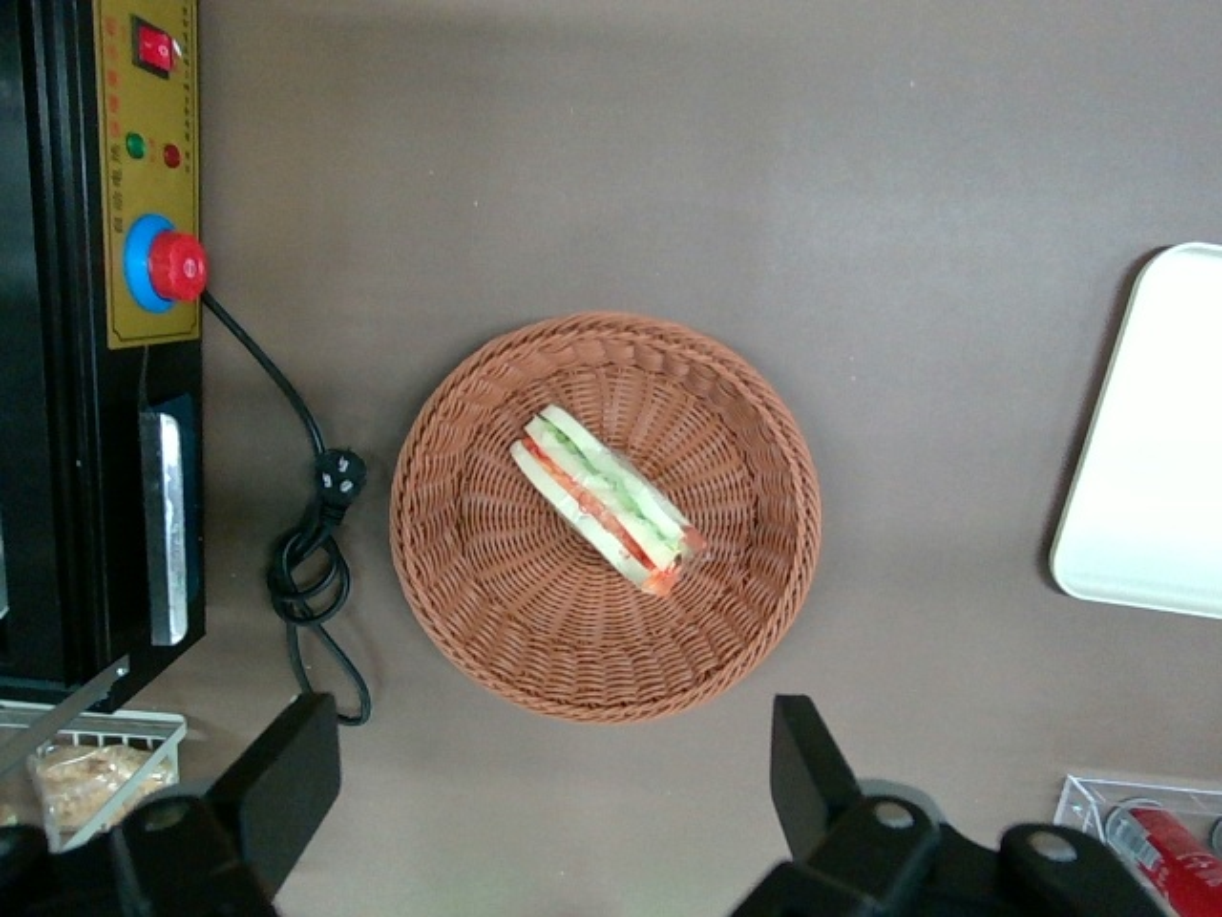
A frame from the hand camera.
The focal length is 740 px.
Operator: Find the true width of the basket.
Robot: 29.3 cm
Operator: Work out how far the sandwich is from the camera's viewpoint.
Robot: 45.5 cm
